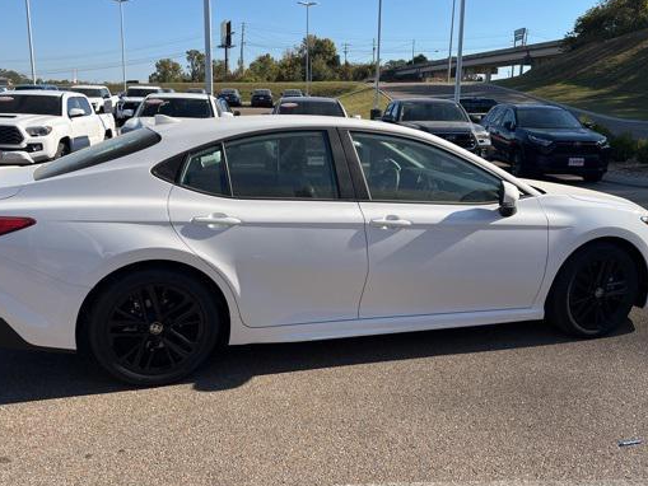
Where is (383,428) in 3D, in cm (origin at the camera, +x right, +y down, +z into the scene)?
(31, 96, 341)

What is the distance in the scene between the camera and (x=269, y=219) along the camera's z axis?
3780mm

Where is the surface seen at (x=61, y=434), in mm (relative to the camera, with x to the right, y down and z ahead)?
(-1316, 961, 3273)

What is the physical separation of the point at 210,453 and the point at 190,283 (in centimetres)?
98

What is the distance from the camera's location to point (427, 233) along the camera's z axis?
4055 millimetres

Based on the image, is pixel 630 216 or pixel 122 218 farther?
pixel 630 216

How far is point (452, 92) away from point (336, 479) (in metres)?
68.1

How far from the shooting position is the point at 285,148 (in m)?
4.00

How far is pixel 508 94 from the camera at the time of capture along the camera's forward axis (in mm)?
58622

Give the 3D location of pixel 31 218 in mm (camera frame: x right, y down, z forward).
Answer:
(-1571, -134, 3475)

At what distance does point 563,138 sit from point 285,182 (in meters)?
10.6

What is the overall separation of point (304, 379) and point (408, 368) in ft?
2.19

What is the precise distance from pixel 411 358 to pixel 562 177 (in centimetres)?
1174

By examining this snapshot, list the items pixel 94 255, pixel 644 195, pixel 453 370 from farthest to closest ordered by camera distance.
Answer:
pixel 644 195 > pixel 453 370 > pixel 94 255

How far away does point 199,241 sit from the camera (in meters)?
3.66

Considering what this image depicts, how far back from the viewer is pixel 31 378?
388 centimetres

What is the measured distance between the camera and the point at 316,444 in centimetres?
325

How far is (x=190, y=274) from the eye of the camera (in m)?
3.72

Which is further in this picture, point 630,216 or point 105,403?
point 630,216

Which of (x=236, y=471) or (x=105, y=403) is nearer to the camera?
(x=236, y=471)

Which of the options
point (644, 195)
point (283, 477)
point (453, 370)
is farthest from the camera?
point (644, 195)

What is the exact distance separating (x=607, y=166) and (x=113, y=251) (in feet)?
43.9

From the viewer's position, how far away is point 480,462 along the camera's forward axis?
3.12m
